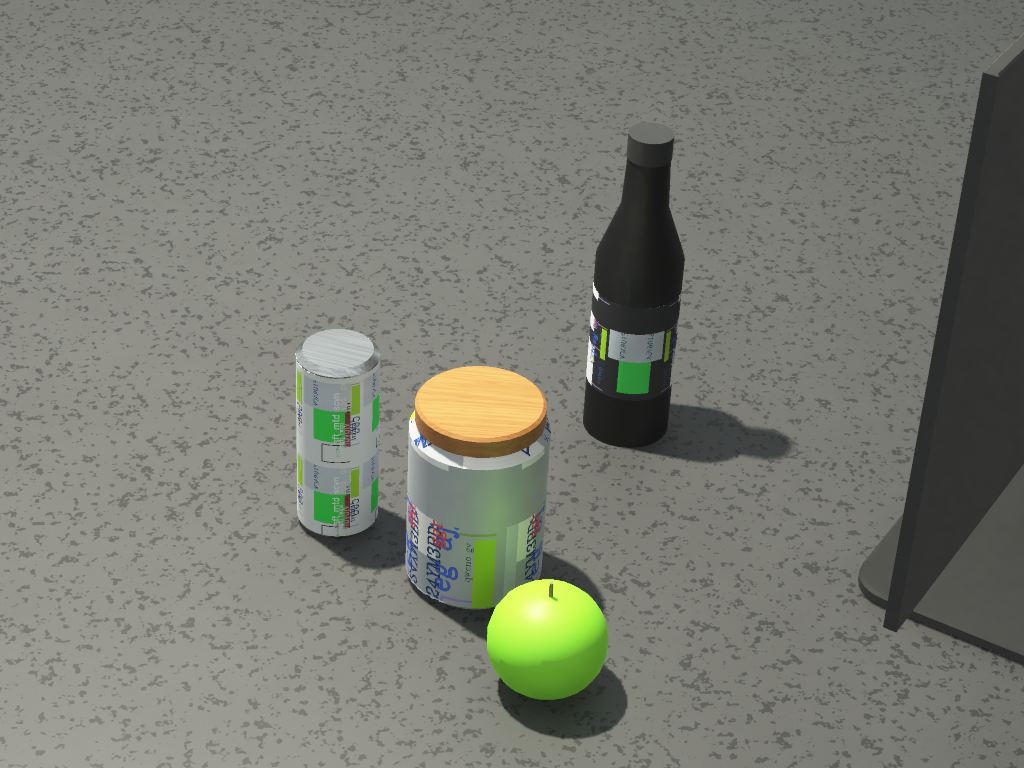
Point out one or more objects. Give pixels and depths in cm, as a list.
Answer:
- can [337, 432]: 143.4 cm

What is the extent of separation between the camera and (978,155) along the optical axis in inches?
42.33

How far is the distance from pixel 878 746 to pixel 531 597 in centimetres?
22.4

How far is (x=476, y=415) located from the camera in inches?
54.21

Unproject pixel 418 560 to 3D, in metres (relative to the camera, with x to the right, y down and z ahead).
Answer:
(-0.059, 0.111, 1.426)

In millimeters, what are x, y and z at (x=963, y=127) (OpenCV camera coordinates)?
(398, -226, 2006)

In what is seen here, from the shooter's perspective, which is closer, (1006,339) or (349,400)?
(1006,339)

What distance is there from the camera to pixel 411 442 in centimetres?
139.0

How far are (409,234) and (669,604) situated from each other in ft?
1.58

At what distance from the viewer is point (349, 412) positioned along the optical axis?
142.7cm

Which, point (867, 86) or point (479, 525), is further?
point (867, 86)

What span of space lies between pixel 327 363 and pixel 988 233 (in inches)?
18.03

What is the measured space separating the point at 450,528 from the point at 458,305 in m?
0.36

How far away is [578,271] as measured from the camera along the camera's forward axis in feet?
5.83

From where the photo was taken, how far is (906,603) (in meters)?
1.24

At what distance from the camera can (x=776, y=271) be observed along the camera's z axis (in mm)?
1789

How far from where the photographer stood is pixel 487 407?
1384 millimetres

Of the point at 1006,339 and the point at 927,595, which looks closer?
the point at 1006,339
